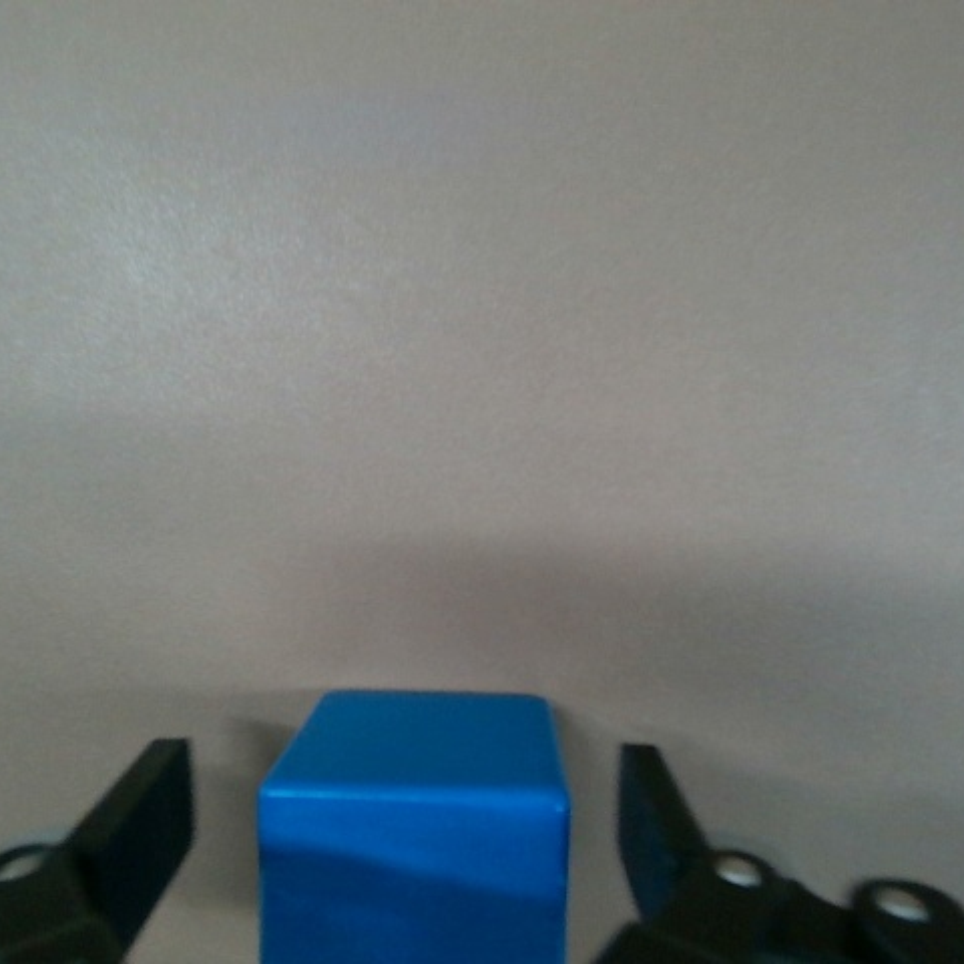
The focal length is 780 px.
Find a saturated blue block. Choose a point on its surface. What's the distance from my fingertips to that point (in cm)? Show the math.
Where the fingertips would meet: pixel (413, 768), depth ~ 16.4 cm
Saturated blue block: pixel (416, 808), depth ~ 12.3 cm
Forward = object depth - fingertip depth = 12.3 - 16.4 = -4.1 cm
Right of the fingertips ~ 0.3 cm
Down from the fingertips ~ -0.9 cm
Distance = sqrt(forward**2 + right**2 + down**2) = sqrt((-4.1)**2 + 0.3**2 + (-0.9)**2) = 4.2 cm
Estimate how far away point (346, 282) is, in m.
0.16
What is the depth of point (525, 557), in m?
0.17
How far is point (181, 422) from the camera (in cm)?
16.6
